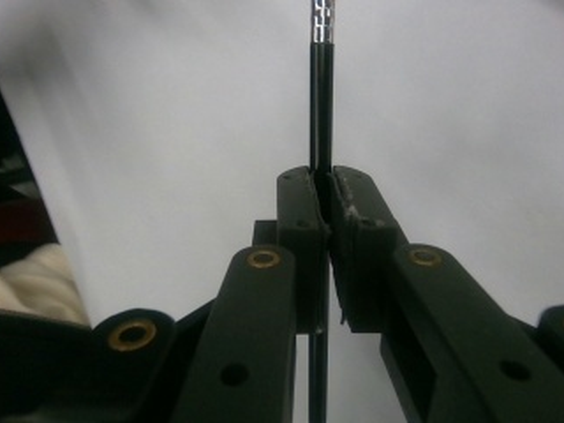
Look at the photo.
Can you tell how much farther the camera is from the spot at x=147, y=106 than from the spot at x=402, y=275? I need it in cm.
17.4cm
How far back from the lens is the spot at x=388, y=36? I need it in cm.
17.3cm
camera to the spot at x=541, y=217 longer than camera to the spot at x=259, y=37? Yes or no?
no
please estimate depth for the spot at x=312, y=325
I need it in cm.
8.6cm
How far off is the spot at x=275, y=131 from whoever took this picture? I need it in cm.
19.1cm
